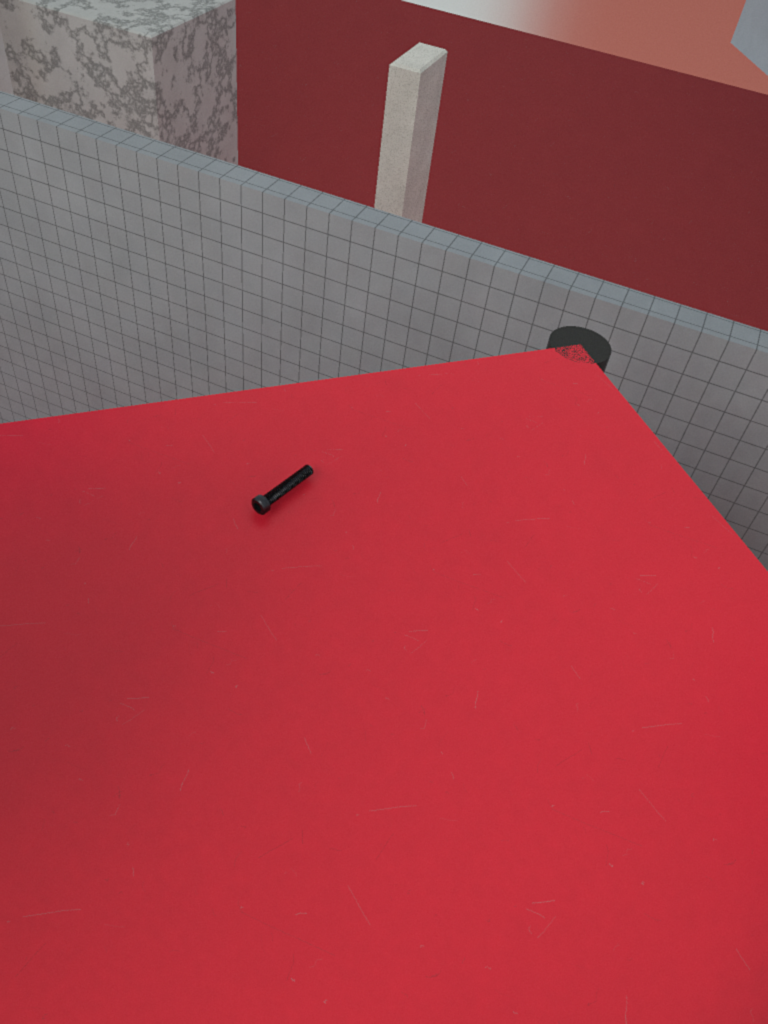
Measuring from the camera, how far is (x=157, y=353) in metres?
0.591

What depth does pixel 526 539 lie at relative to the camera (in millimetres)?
207

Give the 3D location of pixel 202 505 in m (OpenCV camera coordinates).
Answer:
(-0.043, -0.002, 0.203)

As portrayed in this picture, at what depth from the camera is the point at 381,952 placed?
0.458 ft

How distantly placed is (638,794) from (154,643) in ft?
0.329

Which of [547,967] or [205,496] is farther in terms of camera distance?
[205,496]

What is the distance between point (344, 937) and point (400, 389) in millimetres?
146

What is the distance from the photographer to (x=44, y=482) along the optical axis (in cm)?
20.3

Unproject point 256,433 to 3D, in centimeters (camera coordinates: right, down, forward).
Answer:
(-3.3, -2.0, 22.2)

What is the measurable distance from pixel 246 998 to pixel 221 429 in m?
0.133

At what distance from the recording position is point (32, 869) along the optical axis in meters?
0.143

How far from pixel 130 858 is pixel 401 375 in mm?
148

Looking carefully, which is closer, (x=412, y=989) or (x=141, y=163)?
(x=412, y=989)

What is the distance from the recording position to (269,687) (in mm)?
171

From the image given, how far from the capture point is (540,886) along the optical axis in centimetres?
15.0

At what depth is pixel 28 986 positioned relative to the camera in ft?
0.430
